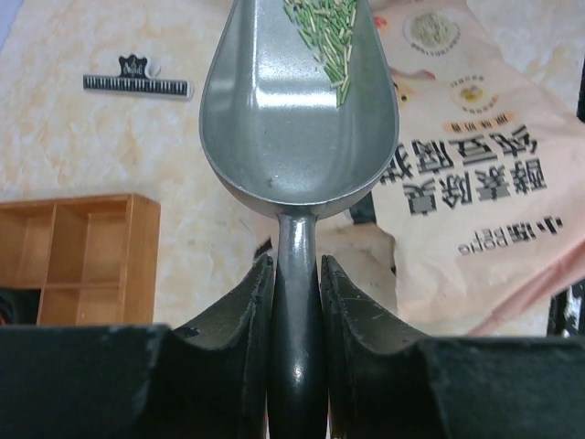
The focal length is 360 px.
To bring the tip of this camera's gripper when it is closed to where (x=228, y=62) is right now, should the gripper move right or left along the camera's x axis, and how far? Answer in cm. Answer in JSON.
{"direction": "left", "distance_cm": 3.3}

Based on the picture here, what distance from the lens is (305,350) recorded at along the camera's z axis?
4.28 inches

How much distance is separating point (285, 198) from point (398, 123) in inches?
2.29

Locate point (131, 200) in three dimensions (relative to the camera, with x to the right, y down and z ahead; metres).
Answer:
(-0.159, -0.019, 0.341)

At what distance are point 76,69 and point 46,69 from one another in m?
0.05

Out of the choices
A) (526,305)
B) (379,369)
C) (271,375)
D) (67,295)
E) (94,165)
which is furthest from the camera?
(94,165)

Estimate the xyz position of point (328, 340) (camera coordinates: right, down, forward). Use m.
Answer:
(0.010, 0.037, 0.109)

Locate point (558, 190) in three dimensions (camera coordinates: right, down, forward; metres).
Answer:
(0.182, -0.020, 0.246)

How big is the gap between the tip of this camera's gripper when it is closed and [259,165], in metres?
0.05

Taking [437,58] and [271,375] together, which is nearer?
[271,375]

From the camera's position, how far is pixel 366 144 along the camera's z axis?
0.16 m

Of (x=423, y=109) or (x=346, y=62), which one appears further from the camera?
(x=423, y=109)

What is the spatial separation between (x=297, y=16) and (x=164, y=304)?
0.30m

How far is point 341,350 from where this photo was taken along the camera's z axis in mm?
84

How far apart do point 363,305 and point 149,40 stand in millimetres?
471

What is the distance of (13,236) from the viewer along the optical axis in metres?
0.39

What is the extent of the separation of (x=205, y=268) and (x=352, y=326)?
0.996 feet

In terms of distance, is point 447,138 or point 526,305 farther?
point 447,138

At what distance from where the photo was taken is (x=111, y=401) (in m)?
0.03

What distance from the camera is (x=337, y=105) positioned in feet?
0.57

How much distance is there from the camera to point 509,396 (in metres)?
0.03

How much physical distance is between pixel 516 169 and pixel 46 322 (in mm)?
425

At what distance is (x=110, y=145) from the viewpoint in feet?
1.37

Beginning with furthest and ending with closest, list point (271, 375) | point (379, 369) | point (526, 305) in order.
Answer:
point (526, 305) → point (271, 375) → point (379, 369)

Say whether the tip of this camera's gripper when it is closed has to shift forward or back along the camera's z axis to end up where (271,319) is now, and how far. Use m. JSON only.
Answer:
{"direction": "back", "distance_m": 0.032}

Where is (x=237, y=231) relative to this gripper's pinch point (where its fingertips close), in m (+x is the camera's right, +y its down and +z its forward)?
(-0.062, -0.007, 0.217)

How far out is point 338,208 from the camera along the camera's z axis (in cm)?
13.7
